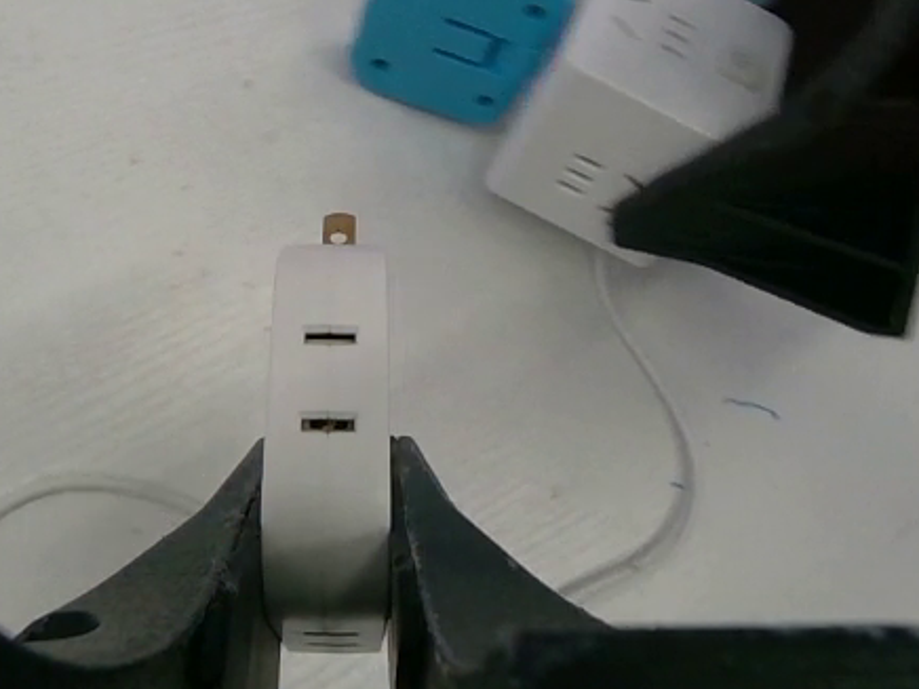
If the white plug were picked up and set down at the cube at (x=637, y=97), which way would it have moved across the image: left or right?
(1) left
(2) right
2
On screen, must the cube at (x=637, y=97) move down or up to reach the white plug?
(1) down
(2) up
1
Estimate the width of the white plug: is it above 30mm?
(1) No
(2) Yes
1
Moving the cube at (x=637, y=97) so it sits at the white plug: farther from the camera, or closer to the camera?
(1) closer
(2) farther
1
